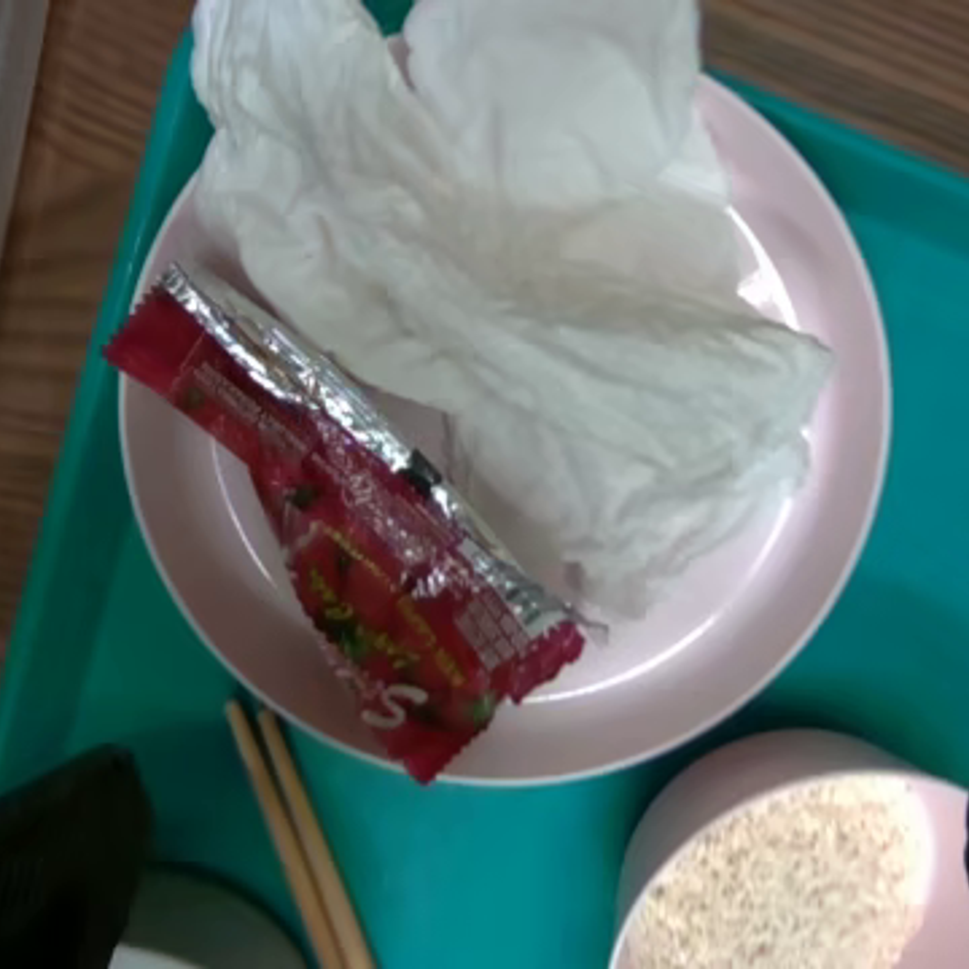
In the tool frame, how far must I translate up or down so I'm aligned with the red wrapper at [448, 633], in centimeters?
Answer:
6.1 centimeters down
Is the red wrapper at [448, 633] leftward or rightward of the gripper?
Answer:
left
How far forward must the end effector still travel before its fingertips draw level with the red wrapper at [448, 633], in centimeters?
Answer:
about 11.5 centimeters
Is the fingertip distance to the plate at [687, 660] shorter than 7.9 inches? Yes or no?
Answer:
yes
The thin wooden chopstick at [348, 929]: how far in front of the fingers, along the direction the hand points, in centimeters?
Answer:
about 10.0 centimeters
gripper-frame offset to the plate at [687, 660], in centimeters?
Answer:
3.5 centimeters right, 7.6 centimeters down, 12.4 centimeters forward
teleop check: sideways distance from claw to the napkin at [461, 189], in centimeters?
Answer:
2.1 centimeters left
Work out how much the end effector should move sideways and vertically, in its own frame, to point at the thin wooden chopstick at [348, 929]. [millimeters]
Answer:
62 millimeters left, 156 millimeters down
